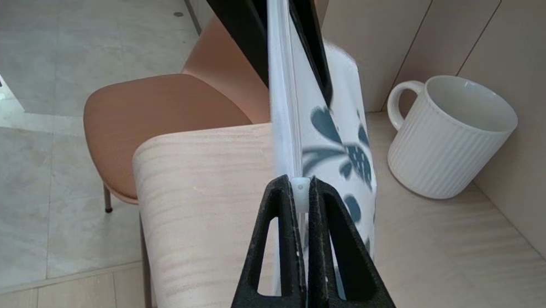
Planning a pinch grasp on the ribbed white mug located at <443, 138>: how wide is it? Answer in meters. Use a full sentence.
The width of the ribbed white mug located at <443, 138> is 0.124 meters.
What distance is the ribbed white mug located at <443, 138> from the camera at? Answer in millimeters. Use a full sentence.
Along the camera's viewing axis, the ribbed white mug located at <443, 138> is 319 millimeters out.
